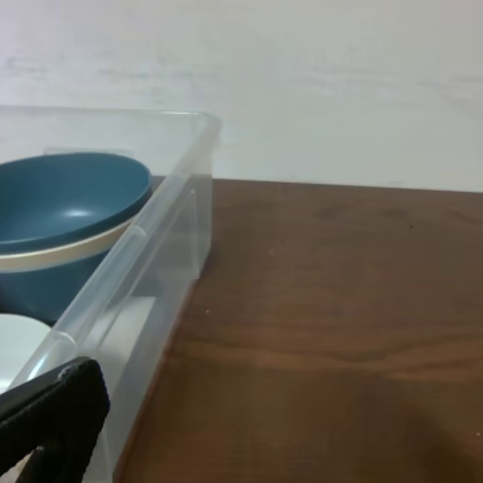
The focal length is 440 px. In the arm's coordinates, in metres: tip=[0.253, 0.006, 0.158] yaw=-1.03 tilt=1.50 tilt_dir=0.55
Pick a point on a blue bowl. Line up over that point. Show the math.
Blue bowl: at (36, 201)
Spot straight below the gripper: below the image
Gap right in the image ≈ -0.251 m
Gap up in the image ≈ 0.292 m
Image right, in the arm's axes = (cos(yaw), sin(yaw)) = (cos(-1.03), sin(-1.03)) = (0.515, -0.857)
Image up, in the arm's axes = (-sin(yaw), cos(yaw)) = (0.857, 0.515)
Move = gap right × image right + gap up × image up = -0.251 × (0.515, -0.857) + 0.292 × (0.857, 0.515) = (0.121, 0.365) m
New position = tip + move = (0.253, 0.006) + (0.121, 0.365) = (0.374, 0.371) m
Distance to move = √(0.121² + 0.365²) = 0.385 m
Already lined up (within 0.02 m)? 0.385 ≥ 0.02, so no
